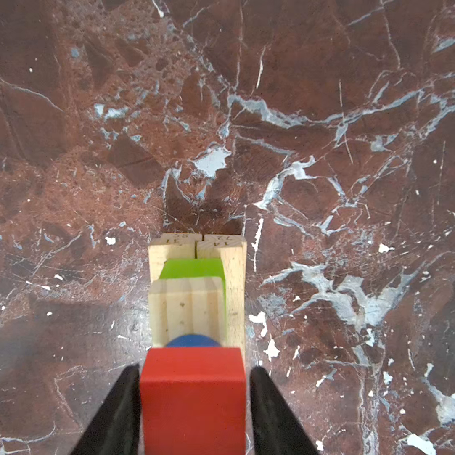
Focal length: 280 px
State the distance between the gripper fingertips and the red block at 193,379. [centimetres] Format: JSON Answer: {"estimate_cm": 2}
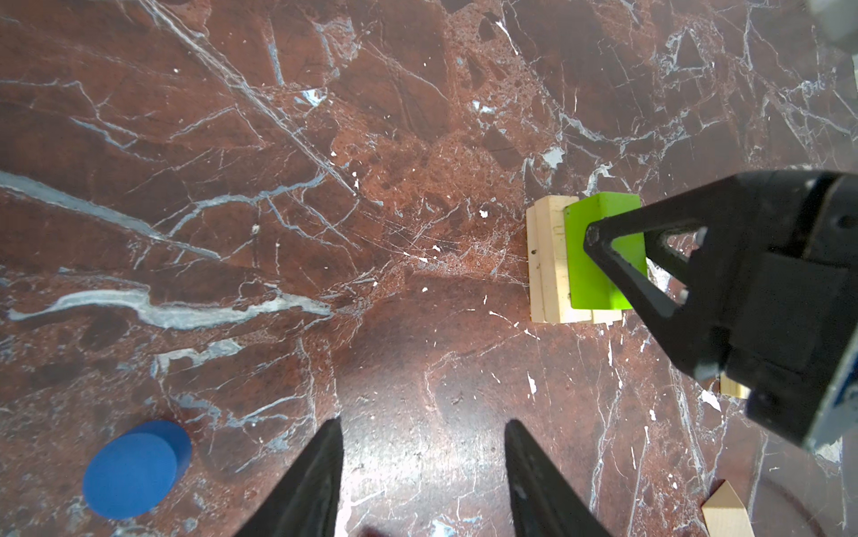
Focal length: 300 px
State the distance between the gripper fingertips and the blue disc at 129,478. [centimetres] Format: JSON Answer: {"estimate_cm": 13}
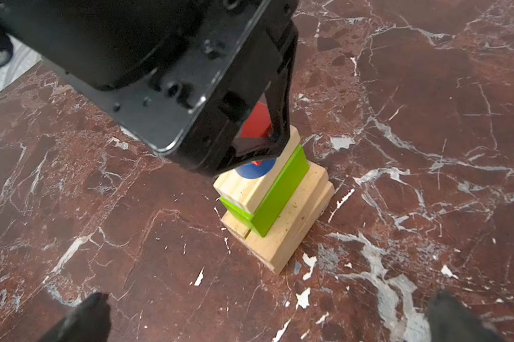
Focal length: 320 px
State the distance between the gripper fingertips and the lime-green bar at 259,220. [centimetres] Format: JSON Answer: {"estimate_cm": 12}
